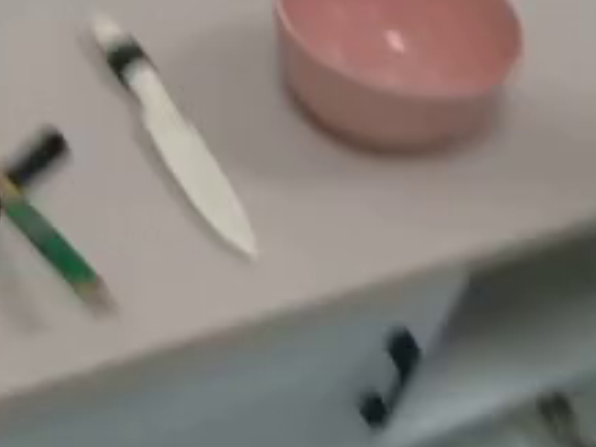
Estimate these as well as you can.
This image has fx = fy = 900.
> The pink bowl at (396,37) or the white knife at (171,138), which one's closer?
The white knife.
> What's the distance to point (429,338) from the camera position?
580 mm.
> Need to know the nearer one: point (48,165) or point (446,34).
Point (48,165).
> How far are the pink bowl at (396,37) and point (276,143) from each other?
123 mm.
> How much is the distance from point (451,445) to the white knife at (171,138)?
762 mm.
